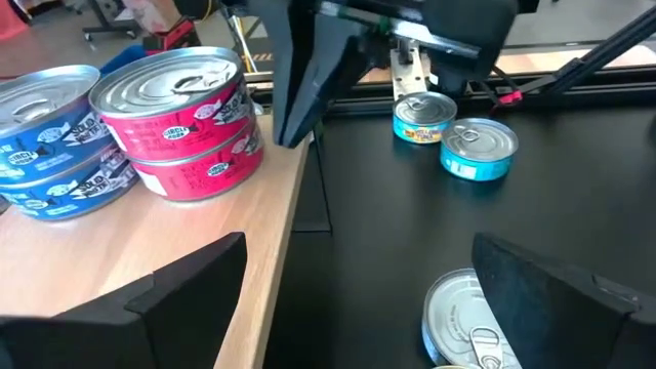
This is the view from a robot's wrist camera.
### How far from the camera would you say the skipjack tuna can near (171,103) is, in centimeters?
Approx. 16.9 cm.

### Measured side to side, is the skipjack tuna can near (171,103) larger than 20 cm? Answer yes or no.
No.

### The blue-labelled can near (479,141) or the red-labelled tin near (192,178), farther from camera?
The blue-labelled can.

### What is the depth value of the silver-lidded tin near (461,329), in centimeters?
Approx. 23.7 cm.

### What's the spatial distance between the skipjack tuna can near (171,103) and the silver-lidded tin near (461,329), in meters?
Approx. 0.238 m.

